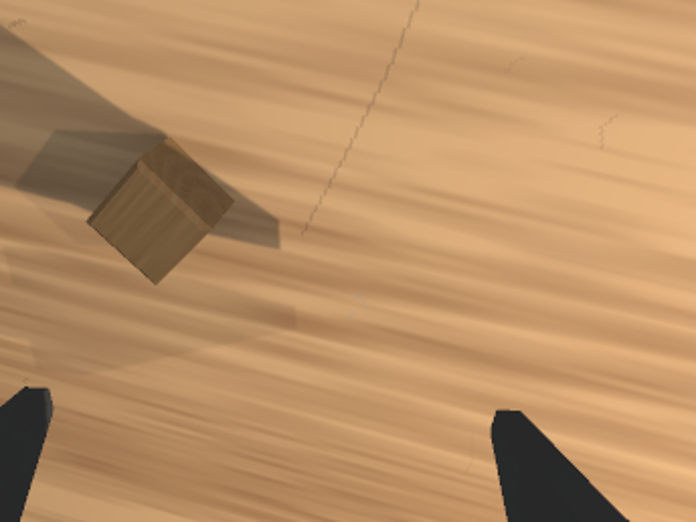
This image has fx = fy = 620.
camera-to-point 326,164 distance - 5.7 inches
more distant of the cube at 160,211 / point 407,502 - point 407,502
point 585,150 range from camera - 5.4 inches
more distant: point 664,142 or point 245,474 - point 245,474
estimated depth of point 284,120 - 5.5 inches
